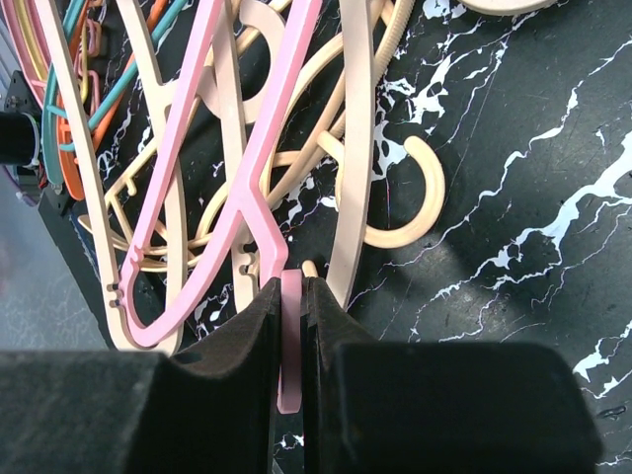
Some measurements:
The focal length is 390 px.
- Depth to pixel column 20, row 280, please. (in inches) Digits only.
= 22.2
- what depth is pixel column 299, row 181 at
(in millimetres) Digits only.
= 270
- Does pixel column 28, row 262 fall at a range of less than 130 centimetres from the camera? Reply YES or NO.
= YES
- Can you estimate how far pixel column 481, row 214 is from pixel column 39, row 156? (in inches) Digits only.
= 19.6
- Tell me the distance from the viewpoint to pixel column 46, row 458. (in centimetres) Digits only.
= 2.8
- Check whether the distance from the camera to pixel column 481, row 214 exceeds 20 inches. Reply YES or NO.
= NO
